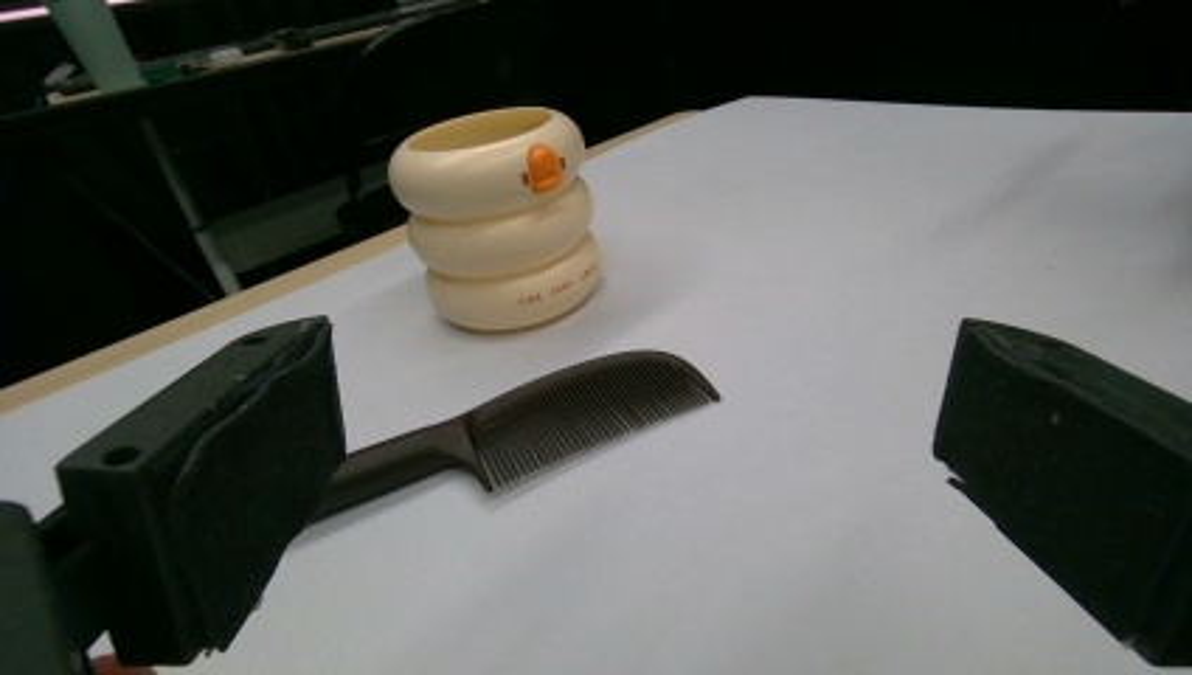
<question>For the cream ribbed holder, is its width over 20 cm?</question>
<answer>no</answer>
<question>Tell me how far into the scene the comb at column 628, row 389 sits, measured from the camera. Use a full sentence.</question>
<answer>The comb at column 628, row 389 has a depth from the camera of 26.5 cm.</answer>
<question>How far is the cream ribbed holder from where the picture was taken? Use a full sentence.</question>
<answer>Looking through the camera, the cream ribbed holder is about 28.3 cm away.</answer>
